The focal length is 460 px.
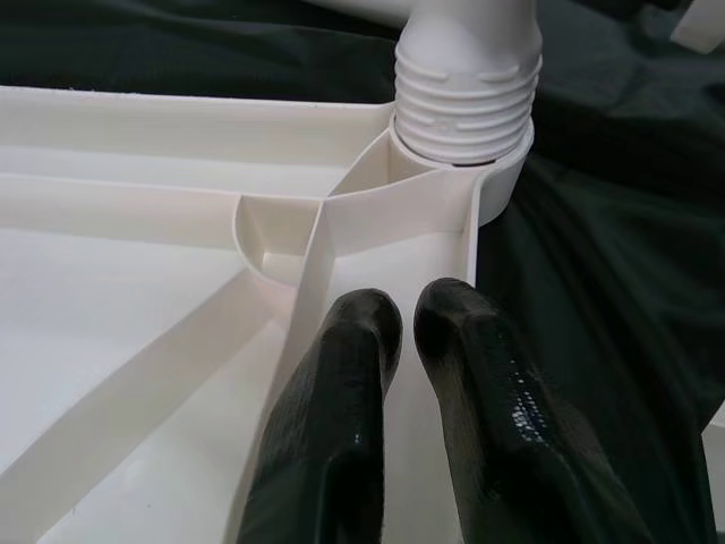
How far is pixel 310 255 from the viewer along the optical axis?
0.165 meters

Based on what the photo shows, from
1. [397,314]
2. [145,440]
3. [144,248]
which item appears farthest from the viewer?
[144,248]

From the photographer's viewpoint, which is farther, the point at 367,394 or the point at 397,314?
the point at 397,314

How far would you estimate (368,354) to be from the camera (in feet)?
0.228

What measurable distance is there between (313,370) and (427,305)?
0.102 feet

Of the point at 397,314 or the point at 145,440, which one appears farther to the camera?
the point at 145,440

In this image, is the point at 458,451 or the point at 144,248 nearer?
the point at 458,451

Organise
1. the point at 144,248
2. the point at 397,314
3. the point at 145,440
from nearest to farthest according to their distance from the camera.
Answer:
the point at 397,314
the point at 145,440
the point at 144,248

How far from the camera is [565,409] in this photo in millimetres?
62

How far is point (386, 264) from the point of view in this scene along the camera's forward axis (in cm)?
18.5

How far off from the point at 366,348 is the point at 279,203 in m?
0.115

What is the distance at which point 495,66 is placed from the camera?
166 millimetres

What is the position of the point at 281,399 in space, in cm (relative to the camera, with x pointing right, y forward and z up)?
(-1.3, 7.1, -2.0)

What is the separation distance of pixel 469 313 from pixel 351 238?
0.365ft

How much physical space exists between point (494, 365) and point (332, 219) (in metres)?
0.120

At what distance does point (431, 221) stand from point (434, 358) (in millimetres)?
110

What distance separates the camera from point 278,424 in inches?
2.51

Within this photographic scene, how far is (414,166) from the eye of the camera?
0.186 meters

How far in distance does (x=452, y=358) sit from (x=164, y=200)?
0.143 m

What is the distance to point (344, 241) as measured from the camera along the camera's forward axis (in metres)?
0.183

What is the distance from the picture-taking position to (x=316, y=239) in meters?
0.168

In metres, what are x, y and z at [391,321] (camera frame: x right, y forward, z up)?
(0.005, 0.089, -0.010)

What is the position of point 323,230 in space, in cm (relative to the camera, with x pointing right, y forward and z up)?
(-1.7, 17.2, 1.5)
